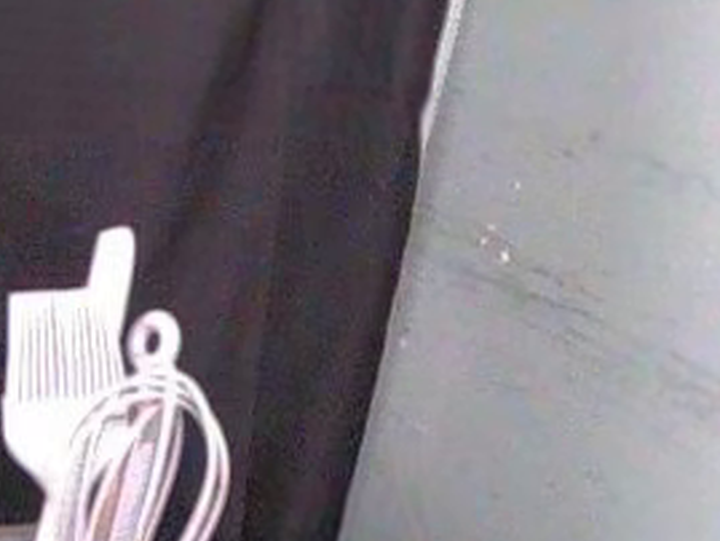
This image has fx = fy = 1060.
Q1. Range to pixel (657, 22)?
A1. 800 mm

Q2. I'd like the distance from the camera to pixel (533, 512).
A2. 879 mm

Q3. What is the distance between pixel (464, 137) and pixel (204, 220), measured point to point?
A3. 241 mm

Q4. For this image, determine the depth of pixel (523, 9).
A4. 894 mm

